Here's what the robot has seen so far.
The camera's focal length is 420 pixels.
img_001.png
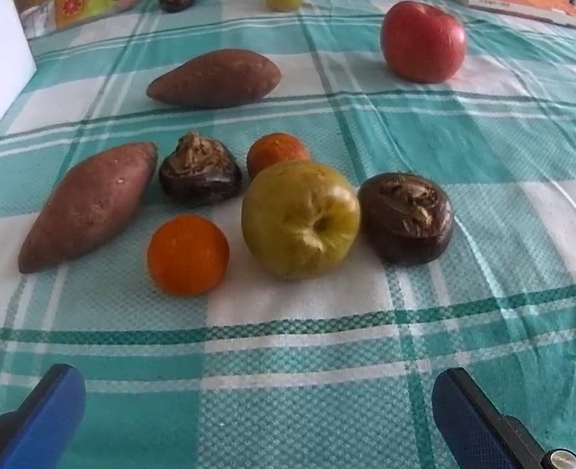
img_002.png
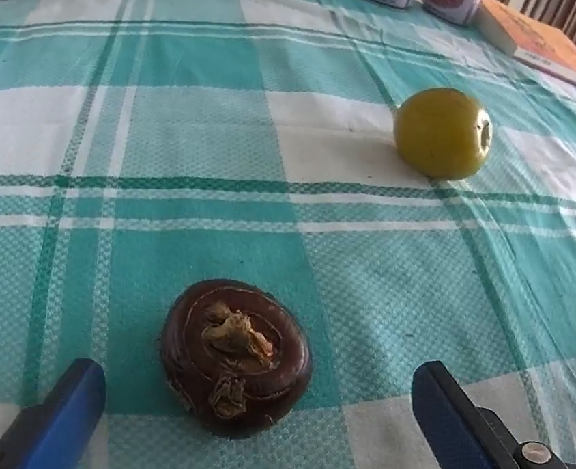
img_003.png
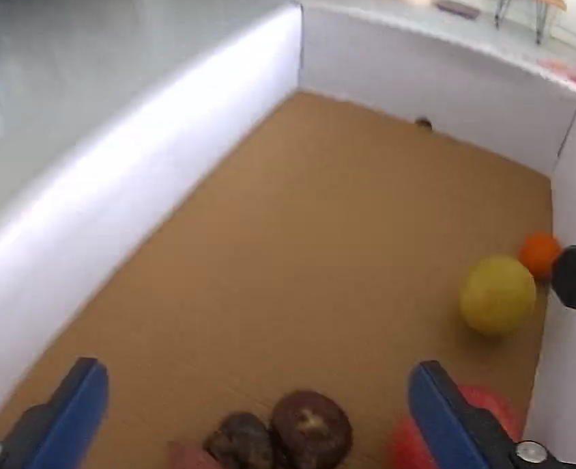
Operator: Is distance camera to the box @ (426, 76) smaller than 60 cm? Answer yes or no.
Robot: Yes
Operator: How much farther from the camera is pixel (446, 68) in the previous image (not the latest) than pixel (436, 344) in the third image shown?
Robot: 8.1 cm
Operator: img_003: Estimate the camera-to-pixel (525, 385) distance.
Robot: 22.0 cm
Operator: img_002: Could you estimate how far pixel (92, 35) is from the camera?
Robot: 24.5 cm
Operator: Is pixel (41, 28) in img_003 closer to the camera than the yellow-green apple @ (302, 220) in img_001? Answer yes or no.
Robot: No
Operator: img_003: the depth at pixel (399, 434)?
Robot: 16.9 cm
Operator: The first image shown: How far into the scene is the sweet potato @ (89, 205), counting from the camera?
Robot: 17.7 cm
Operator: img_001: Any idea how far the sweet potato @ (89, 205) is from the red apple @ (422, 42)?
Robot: 23.9 cm
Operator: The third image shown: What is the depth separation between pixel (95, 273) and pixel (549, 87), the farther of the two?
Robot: 5.3 cm
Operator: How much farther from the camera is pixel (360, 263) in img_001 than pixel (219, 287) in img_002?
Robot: 6.7 cm
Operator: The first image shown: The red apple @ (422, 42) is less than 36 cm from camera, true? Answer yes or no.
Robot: Yes
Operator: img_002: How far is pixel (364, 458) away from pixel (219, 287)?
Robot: 7.0 cm
